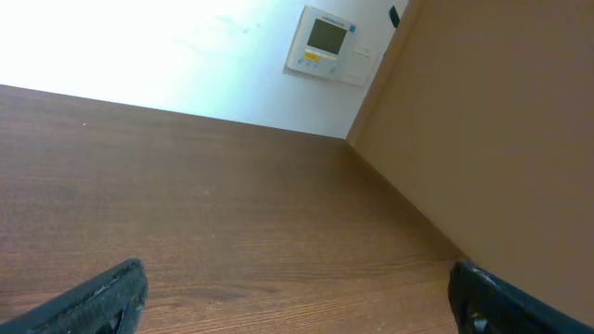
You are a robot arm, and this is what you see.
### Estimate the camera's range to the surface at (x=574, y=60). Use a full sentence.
The distance from the camera to the surface at (x=574, y=60) is 16.6 inches.

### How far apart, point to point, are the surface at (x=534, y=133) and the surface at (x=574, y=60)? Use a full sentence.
The distance of the surface at (x=534, y=133) from the surface at (x=574, y=60) is about 4.2 inches.

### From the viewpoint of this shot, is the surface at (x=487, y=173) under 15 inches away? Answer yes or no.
No.

